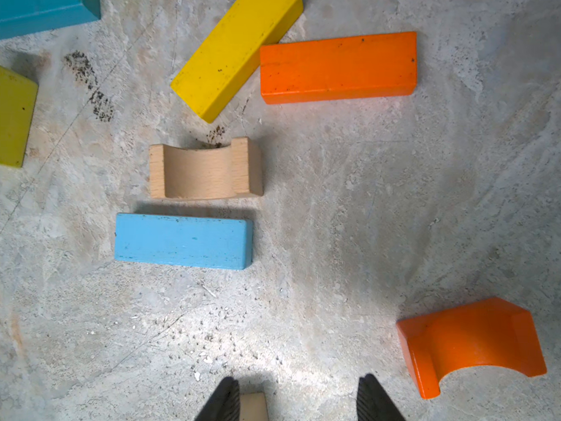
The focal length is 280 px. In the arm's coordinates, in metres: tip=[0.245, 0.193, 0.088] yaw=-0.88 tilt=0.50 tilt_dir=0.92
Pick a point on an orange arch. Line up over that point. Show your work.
Orange arch: at (471, 342)
Where the gripper would land: (306, 319)
Error right in the picture: about 0.091 m
Error up in the picture: about -0.004 m
Picture right, in the arm's axes = (cos(yaw), sin(yaw)) = (cos(-0.88), sin(-0.88)) = (0.637, -0.771)
Picture up, in the arm's axes = (-sin(yaw), cos(yaw)) = (0.771, 0.637)
Move = error right * picture right + error up * picture up = 0.091 * (0.637, -0.771) + (-0.004) * (0.771, 0.637) = (0.055, -0.073) m
Target = tip + move = (0.245, 0.193) + (0.055, -0.073) = (0.300, 0.120) m
Distance to move = sqrt(0.055^2 + (-0.073)^2) = 0.091 m
Lined up to begin with (within 0.02 m)? 0.091 >= 0.02, so no
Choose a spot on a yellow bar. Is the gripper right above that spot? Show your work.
Yellow bar: at (236, 48)
Where the gripper would land: (306, 319)
Error right in the picture: about -0.042 m
Error up in the picture: about 0.155 m
Picture right, in the arm's axes = (cos(yaw), sin(yaw)) = (cos(-0.88), sin(-0.88)) = (0.637, -0.771)
Picture up, in the arm's axes = (-sin(yaw), cos(yaw)) = (0.771, 0.637)
Move = error right * picture right + error up * picture up = -0.042 * (0.637, -0.771) + 0.155 * (0.771, 0.637) = (0.093, 0.131) m
Target = tip + move = (0.245, 0.193) + (0.093, 0.131) = (0.338, 0.324) m
Distance to move = sqrt(0.093^2 + 0.131^2) = 0.161 m
Lined up (within 0.02 m)? 0.161 >= 0.02, so no
